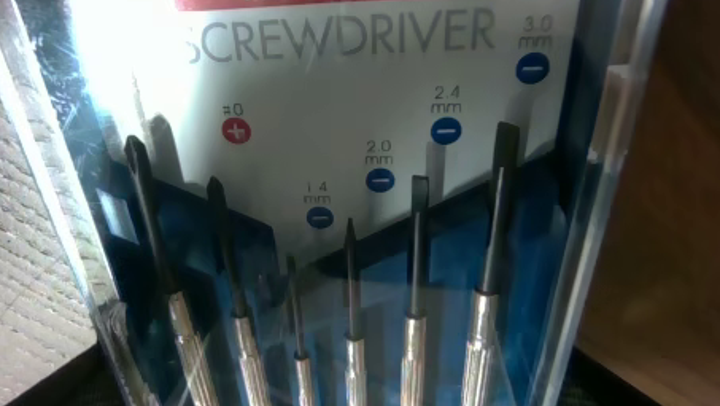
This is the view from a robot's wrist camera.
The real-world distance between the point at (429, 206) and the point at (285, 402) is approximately 0.040 m.
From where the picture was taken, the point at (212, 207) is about 0.069 m away.
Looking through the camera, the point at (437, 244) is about 0.072 m away.
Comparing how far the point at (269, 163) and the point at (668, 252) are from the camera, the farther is the point at (668, 252).
